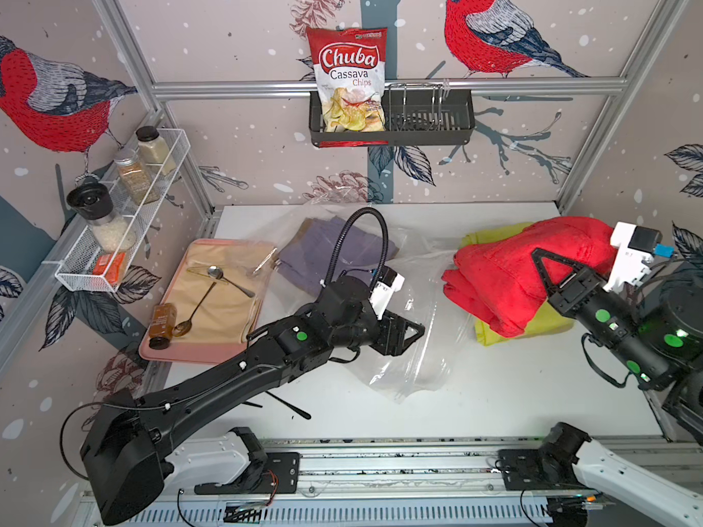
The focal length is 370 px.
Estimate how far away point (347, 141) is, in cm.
92.1
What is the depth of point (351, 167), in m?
1.198
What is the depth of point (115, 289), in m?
0.666
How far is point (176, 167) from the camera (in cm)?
89.1
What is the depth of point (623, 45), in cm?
89.4
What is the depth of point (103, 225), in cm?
68.0
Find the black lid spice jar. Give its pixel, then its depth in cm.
(93, 202), 64.6 cm
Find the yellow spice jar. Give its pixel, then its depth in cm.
(152, 149), 81.8 cm
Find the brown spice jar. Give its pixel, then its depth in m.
(135, 177), 0.754 m
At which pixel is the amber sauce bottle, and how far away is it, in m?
(164, 322), 0.919 m
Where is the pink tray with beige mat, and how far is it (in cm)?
(214, 290), 102.7 cm
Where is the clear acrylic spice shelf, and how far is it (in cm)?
(94, 258), 71.0 cm
